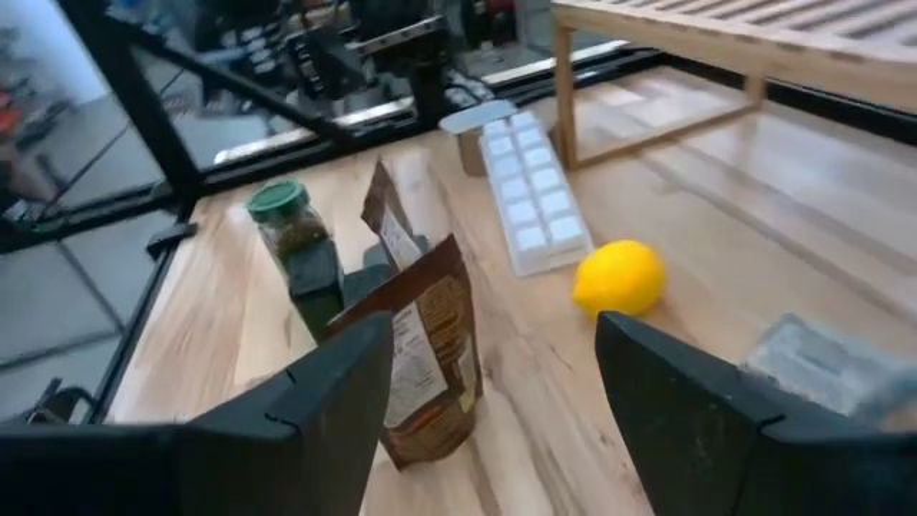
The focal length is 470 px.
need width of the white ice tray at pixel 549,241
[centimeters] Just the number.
6.5
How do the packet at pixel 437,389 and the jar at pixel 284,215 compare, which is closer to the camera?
packet
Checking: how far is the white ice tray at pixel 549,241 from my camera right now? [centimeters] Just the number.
37.2
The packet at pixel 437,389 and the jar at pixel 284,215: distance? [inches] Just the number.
7.1
